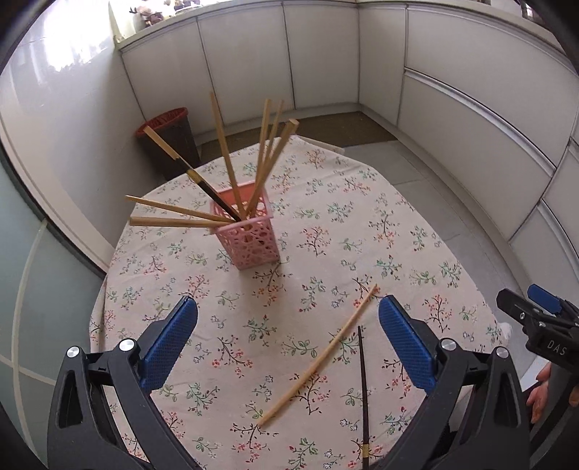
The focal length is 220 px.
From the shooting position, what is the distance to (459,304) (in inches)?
9.87

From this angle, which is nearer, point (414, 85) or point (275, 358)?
point (275, 358)

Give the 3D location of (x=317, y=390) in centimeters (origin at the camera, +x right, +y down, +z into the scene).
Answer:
(3.3, 18.3, 21.9)

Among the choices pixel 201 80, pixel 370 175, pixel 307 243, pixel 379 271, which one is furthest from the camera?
pixel 201 80

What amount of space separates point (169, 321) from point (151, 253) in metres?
0.362

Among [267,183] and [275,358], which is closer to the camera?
[275,358]

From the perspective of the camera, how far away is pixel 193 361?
0.819ft

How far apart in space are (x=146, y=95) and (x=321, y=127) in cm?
96.1

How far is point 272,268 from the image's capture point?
1.087 feet

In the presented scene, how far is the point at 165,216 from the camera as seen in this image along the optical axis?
1.398 ft

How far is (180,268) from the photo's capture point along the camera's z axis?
34.5 centimetres

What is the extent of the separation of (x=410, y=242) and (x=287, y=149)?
0.344 meters

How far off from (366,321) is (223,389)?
0.674 feet

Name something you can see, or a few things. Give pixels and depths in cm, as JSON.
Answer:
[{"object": "flowered tablecloth", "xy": [326, 231], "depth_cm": 36.0}]

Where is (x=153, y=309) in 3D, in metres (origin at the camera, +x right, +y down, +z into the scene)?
(-0.222, 0.118, 0.301)

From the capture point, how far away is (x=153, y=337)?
7.1cm

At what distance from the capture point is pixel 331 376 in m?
0.228

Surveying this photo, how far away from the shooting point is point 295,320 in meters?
0.278
